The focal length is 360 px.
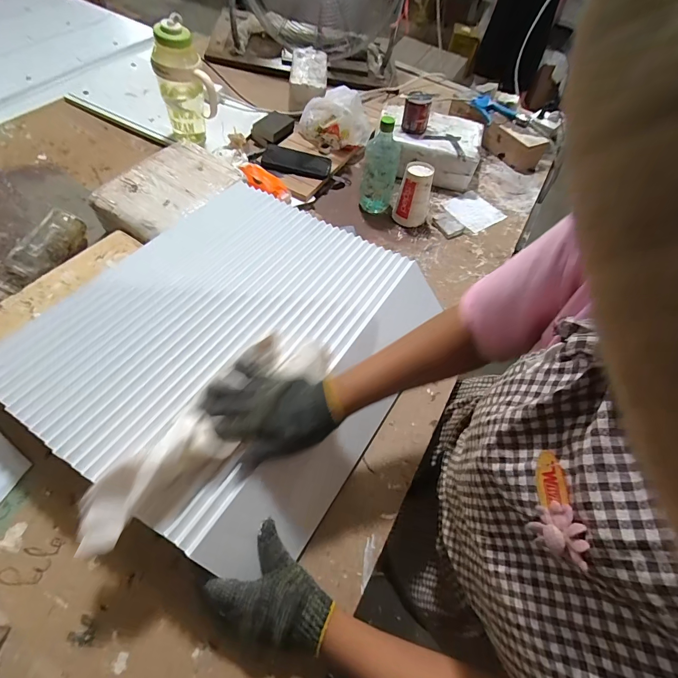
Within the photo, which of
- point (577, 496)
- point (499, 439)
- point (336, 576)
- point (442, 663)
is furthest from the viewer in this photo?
point (336, 576)

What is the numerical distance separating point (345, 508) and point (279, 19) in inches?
63.60

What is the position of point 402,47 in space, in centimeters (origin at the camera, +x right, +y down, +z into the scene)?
(39.9, -184.3, 228.2)

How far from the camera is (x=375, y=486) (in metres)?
0.538

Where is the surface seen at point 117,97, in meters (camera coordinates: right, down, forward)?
(-0.595, -0.650, 0.969)

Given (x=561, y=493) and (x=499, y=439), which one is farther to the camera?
(x=499, y=439)

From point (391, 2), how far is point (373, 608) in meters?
2.209

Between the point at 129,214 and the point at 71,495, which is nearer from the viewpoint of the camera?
the point at 71,495

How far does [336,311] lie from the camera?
23.12 inches

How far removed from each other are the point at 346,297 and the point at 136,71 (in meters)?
1.006

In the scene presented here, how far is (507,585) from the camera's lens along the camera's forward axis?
0.826 feet

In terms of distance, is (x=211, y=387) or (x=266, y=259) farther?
(x=266, y=259)

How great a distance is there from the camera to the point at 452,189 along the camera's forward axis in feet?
3.105

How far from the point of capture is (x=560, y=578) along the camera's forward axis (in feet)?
0.732

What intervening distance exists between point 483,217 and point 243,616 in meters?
0.907

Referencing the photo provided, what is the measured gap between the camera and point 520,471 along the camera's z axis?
0.240m

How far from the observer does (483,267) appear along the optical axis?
80.7cm

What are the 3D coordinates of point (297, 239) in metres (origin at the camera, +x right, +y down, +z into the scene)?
(-0.078, -0.189, 0.681)

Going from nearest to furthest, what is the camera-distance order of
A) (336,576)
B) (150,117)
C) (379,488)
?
(336,576)
(379,488)
(150,117)

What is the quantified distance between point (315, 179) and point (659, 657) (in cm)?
91.5

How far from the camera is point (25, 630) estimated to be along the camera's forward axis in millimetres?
429

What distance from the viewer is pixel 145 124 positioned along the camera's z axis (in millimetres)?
922

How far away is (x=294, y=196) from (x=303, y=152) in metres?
0.164
